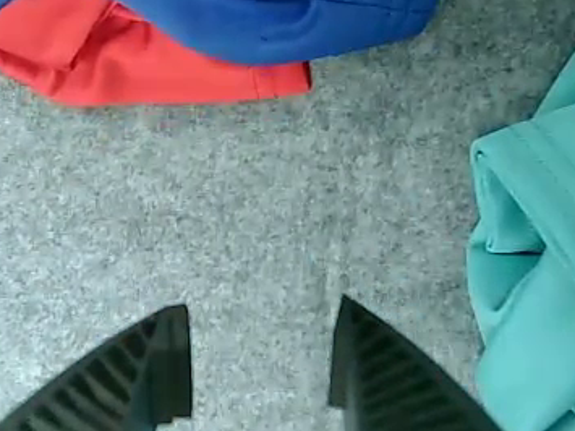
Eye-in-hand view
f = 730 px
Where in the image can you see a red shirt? (91, 41)
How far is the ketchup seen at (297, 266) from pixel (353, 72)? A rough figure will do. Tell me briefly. I'd need a view that shows the ketchup, and this one doesn't.
